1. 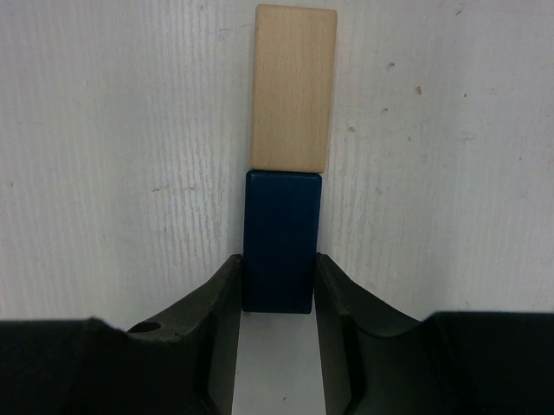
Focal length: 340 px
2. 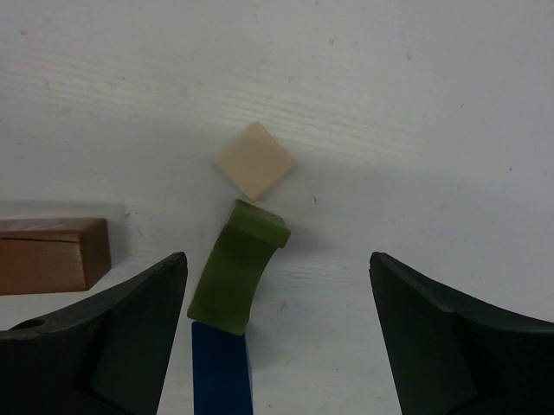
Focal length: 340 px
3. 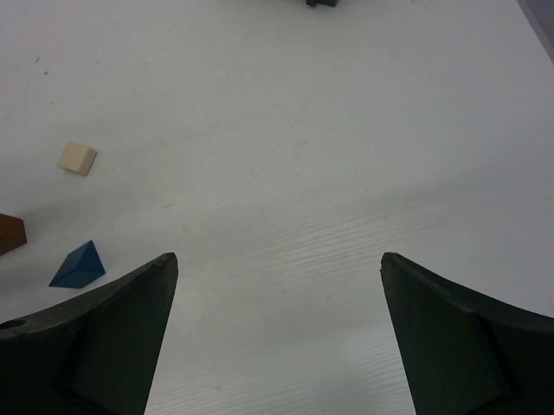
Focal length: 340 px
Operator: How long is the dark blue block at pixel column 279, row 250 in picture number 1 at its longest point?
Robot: ~5.7 cm
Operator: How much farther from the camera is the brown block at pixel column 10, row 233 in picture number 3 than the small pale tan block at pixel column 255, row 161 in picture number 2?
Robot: 16.6 cm
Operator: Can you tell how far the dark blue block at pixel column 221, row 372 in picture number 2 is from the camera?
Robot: ~18.2 cm
